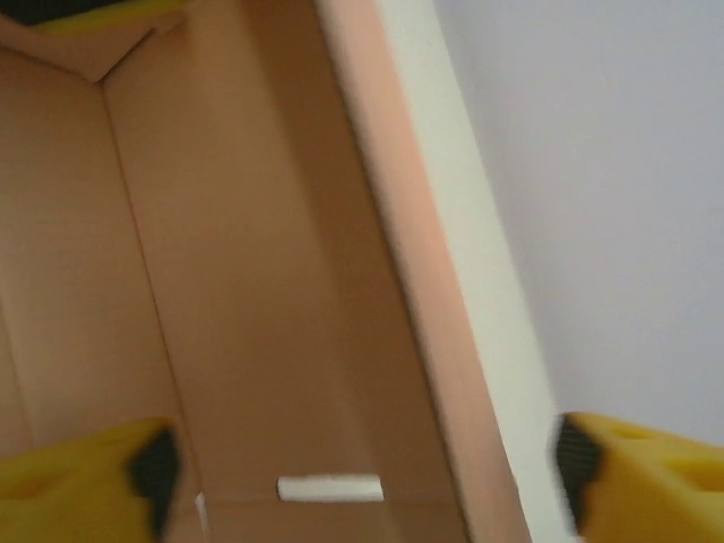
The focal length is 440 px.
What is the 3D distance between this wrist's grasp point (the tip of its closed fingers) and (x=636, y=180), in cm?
38.3

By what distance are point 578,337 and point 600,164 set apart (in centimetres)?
18.1

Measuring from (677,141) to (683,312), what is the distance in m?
0.155

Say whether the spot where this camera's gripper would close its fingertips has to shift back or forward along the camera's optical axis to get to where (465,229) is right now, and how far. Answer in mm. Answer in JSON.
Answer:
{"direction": "forward", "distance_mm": 279}

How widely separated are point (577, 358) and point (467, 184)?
0.756ft

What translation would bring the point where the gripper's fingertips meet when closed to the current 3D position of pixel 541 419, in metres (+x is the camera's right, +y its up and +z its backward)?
(0.179, -0.115, -0.354)

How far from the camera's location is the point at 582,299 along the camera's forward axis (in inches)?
17.40

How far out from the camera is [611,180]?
15.19 inches

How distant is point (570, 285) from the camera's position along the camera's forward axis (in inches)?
17.41

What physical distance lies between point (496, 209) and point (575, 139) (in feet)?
0.309

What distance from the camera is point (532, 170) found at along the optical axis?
41.5 cm

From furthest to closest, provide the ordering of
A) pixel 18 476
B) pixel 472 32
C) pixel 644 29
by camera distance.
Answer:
pixel 472 32 → pixel 644 29 → pixel 18 476

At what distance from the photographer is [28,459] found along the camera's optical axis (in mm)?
73

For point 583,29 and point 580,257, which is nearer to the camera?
point 583,29

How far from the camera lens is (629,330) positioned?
1.412 feet

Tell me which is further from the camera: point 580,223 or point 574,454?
point 580,223

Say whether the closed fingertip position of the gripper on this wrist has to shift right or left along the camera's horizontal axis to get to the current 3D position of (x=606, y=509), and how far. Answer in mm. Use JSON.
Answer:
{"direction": "right", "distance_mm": 47}

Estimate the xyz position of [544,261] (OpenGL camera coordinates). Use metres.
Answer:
(0.182, 0.009, -0.445)

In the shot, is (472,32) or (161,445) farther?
(472,32)

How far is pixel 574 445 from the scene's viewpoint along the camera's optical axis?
92mm

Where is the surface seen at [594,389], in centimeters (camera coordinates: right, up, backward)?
(24.9, -12.9, -47.5)

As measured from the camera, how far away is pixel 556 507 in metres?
0.437

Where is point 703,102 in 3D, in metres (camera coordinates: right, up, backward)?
(0.258, 0.128, -0.333)

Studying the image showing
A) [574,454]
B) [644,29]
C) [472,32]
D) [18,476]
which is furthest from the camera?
[472,32]

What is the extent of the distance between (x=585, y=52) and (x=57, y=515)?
42.8cm

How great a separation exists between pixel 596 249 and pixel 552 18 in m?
0.206

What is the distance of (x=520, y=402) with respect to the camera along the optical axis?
0.409 m
